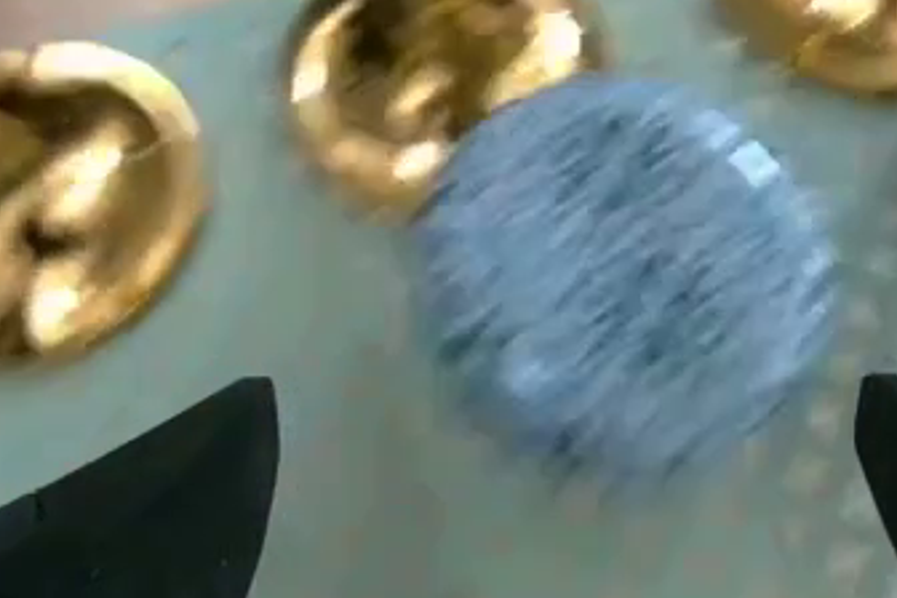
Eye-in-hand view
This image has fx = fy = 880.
(1) Mirror this picture across its horizontal midline: is the pale-blue squat holder at (x=623, y=294) now right or left of centre?
Solution: right
(2) To back off from the gold bases, should the gripper head right or left in the camera's view?
Solution: right
(3) Would a rightward sideways sweep of the gripper, in the camera's view, be the direction that could clip the gold bases?
Solution: no
